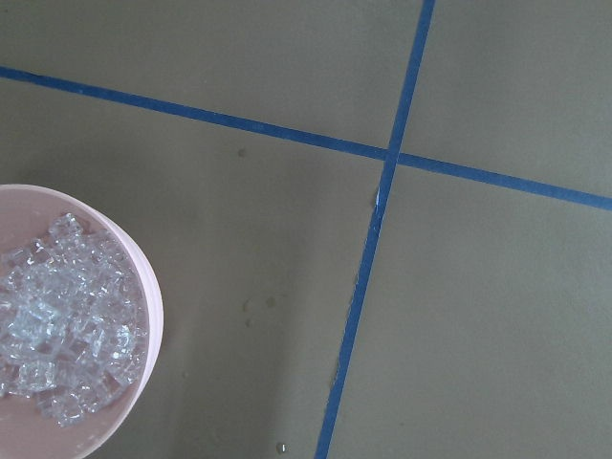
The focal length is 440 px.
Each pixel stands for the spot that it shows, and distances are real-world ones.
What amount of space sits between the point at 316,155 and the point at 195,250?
137 millimetres

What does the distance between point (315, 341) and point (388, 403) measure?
81 mm

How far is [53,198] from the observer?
0.317 m

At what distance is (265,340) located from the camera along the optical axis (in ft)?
1.275

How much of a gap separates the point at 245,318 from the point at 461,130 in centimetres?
25.0

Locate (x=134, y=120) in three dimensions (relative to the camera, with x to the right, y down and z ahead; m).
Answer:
(-0.157, -0.098, 0.403)

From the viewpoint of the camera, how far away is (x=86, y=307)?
1.148 ft

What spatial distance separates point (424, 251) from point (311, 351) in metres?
0.131

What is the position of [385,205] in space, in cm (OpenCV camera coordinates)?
(6.8, -2.0, 38.5)

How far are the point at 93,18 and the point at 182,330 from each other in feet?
0.981

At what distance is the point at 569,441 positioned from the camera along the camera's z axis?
36.9 cm

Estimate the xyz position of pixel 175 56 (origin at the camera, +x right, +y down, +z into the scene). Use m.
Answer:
(-0.120, -0.156, 0.402)

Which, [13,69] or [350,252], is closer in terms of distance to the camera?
[350,252]

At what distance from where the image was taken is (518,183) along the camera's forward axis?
0.378 meters

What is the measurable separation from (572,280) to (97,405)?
1.325ft

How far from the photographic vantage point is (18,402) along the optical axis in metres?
0.362

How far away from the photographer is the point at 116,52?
0.406 m

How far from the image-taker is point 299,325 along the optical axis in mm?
387

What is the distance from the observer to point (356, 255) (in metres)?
0.385
